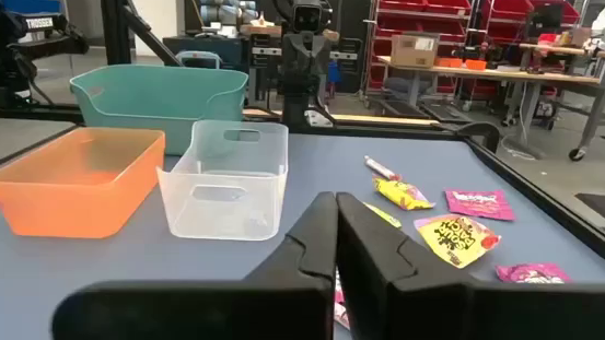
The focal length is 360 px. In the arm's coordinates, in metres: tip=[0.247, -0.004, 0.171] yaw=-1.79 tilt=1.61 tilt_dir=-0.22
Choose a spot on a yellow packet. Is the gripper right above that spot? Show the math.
Yellow packet: pixel (397, 190)
Where the gripper would land: below the image
Error right in the image ~ 0.124 m
Error up in the image ~ 0.347 m
Image right, in the arm's axes = (cos(yaw), sin(yaw)) = (cos(-1.79), sin(-1.79)) = (-0.217, -0.976)
Image up, in the arm's axes = (-sin(yaw), cos(yaw)) = (0.976, -0.217)
Move = error right * image right + error up * image up = 0.124 * (-0.217, -0.976) + 0.347 * (0.976, -0.217) = (0.312, -0.196) m
Goal = tip + move = (0.247, -0.004) + (0.312, -0.196) = (0.559, -0.200) m
Length of the move = sqrt(0.312**2 + (-0.196)**2) = 0.368 m
Lined up (within 0.02 m)? 0.368 >= 0.02, so no
